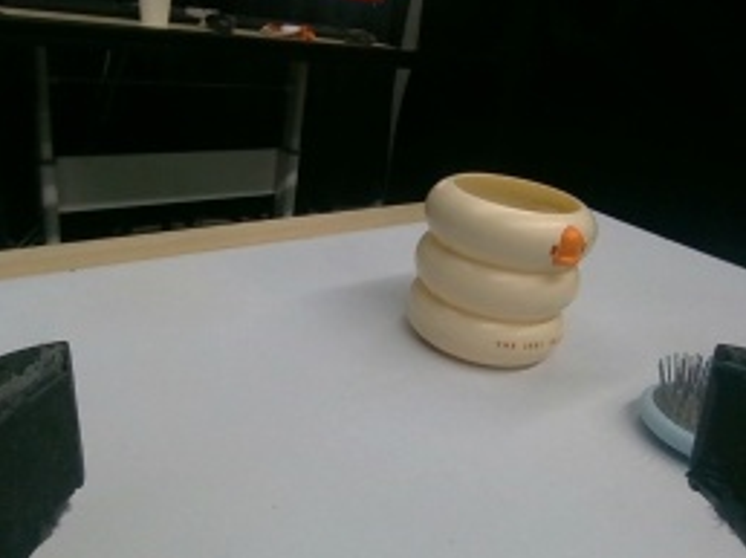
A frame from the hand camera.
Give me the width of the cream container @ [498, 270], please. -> Around 98mm.
